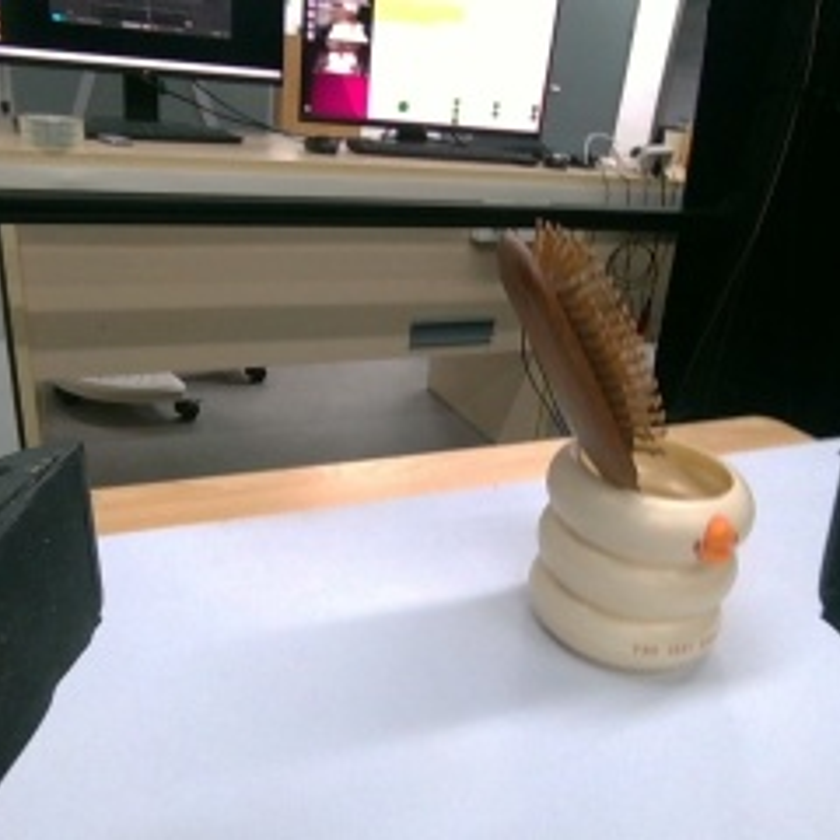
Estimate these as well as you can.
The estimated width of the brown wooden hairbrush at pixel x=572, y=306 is 4.5 cm.
